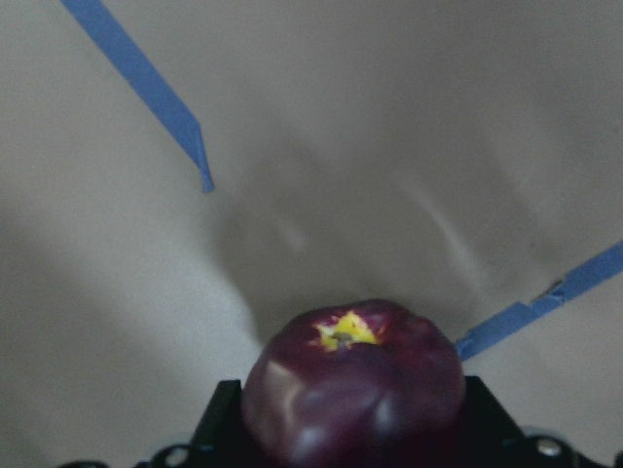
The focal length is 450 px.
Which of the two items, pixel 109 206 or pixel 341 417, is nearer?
pixel 341 417

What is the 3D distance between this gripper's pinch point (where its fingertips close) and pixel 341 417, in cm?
4.5

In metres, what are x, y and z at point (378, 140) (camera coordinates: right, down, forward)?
(0.019, -0.028, 0.141)

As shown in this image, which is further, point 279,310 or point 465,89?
point 279,310

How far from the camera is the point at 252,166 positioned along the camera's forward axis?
0.146 metres

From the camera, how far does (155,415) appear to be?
182mm

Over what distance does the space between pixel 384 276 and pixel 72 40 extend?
12.4 cm

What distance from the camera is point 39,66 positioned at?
141 mm

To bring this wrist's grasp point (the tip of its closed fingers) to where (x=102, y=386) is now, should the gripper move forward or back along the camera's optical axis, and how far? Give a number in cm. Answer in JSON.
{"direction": "forward", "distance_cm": 2.0}

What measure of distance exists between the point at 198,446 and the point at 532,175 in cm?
12.3

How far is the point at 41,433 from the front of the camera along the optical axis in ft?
0.624

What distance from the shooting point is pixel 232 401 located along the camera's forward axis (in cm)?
13.5

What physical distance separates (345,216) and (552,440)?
0.084m

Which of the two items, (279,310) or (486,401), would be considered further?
(279,310)

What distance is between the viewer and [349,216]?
0.490 feet

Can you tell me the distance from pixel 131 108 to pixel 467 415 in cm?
13.9

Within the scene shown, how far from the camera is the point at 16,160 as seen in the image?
0.152 m

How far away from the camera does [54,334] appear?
173 mm

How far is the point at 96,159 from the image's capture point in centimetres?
14.9

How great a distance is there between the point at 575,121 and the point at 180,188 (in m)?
0.126

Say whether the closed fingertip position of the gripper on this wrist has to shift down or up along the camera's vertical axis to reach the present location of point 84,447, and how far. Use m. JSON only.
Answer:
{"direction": "down", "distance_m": 0.032}

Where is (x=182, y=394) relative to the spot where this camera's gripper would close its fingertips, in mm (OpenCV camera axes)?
(-64, 5, 18)

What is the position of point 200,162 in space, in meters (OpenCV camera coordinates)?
(-0.038, -0.022, 0.147)

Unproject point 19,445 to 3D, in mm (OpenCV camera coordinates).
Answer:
(-129, 93, 194)

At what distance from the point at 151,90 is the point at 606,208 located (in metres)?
0.148

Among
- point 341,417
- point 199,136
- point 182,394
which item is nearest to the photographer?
point 341,417

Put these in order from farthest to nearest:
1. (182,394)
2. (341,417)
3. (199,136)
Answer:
(182,394) → (199,136) → (341,417)
